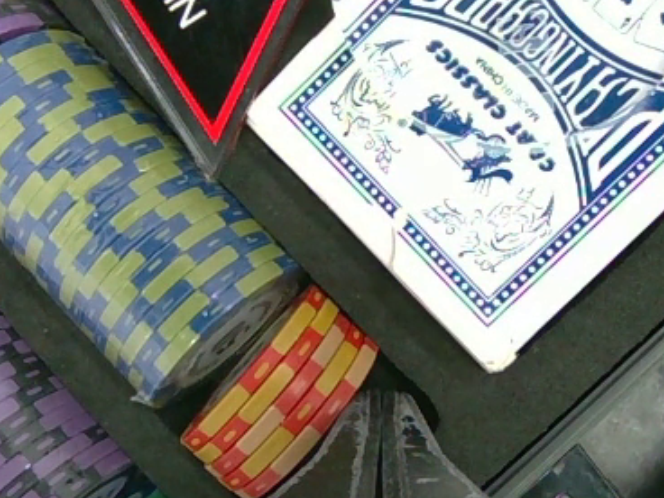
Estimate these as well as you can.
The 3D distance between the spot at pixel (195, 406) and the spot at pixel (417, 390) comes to 4 centimeters.
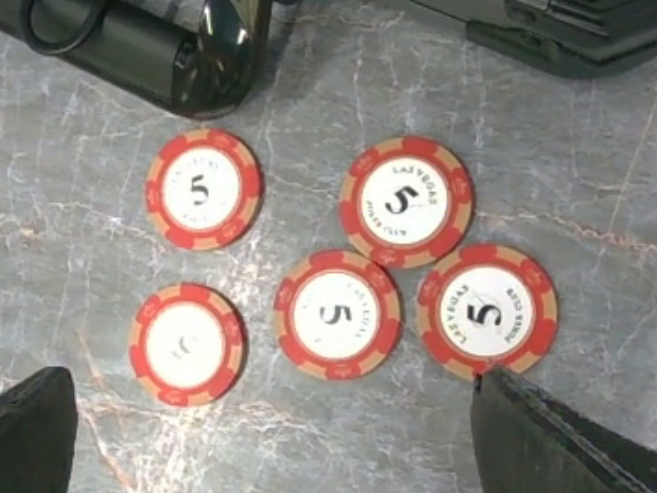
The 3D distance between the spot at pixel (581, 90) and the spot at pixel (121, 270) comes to 15 centimeters.
